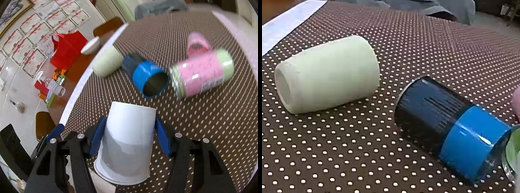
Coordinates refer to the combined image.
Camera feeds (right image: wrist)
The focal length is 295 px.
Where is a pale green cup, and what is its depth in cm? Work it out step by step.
Pixel: (328, 80)
Edge pixels: (317, 45), (336, 106)
Size in the image = sqrt((336 - 317)**2 + (106 - 45)**2) = 64 px
True size ~ 7.2 cm
Depth = focal length * true size / size in the image = 295 * 7.2 / 64 = 33.2 cm
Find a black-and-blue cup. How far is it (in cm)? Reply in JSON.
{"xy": [450, 126], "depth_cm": 25.8}
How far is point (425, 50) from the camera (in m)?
0.533
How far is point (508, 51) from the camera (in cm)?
61.7
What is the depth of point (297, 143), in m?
0.291
